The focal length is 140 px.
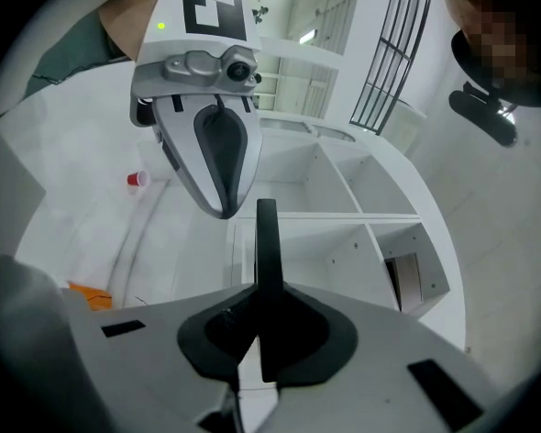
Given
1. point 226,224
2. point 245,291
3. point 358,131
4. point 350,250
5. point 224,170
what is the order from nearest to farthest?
point 245,291 → point 224,170 → point 350,250 → point 226,224 → point 358,131

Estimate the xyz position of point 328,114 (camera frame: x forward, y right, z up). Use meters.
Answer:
(1.782, 0.916, 1.603)

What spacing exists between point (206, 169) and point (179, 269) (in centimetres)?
50.0

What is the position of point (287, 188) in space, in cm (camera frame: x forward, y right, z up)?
(72.6, 9.1, 14.9)

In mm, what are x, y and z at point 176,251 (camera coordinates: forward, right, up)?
(469, -364, -138)

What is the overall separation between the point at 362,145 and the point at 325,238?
0.64 metres

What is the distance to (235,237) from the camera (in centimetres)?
25.4

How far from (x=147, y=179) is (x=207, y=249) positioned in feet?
1.50

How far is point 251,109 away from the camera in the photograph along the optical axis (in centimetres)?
11.6

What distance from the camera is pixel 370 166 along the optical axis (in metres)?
0.63

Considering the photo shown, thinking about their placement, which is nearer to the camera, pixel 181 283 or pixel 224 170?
pixel 224 170

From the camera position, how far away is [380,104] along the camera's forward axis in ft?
5.88

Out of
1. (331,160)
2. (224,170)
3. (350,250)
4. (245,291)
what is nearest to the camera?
(245,291)

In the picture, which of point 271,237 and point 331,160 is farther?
point 331,160

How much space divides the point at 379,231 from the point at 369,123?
310.3 cm

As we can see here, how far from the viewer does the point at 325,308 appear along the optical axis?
68 millimetres

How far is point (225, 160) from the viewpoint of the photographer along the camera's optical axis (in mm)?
122

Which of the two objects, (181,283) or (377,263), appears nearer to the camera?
(377,263)

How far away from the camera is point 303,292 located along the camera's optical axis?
93 mm

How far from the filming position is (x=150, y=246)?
45.7cm

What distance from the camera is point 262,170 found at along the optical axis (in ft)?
2.21

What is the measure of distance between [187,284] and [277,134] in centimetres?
68.3

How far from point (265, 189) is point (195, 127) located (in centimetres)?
62.4
